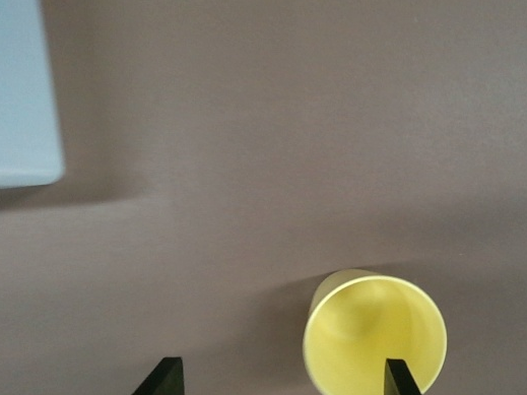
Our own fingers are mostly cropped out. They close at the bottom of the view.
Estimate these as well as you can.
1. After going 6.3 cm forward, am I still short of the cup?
yes
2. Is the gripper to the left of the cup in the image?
yes
